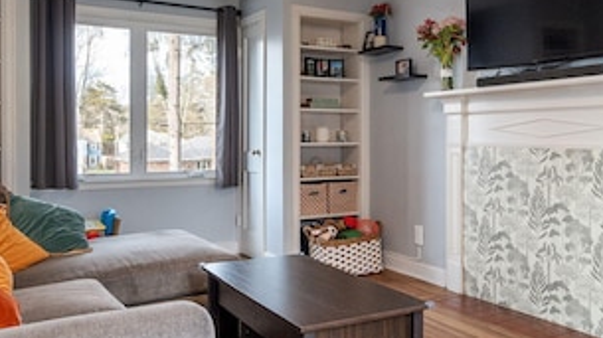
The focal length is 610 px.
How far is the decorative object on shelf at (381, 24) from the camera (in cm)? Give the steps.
Opposite edges: (380, 2), (380, 48)
Actual span ≈ 37.6 cm
Span in pixels = 48 − 2 = 46 px
Depth = focal length × actual span ÷ span in pixels = 610 × 37.6 ÷ 46 = 498.6 cm
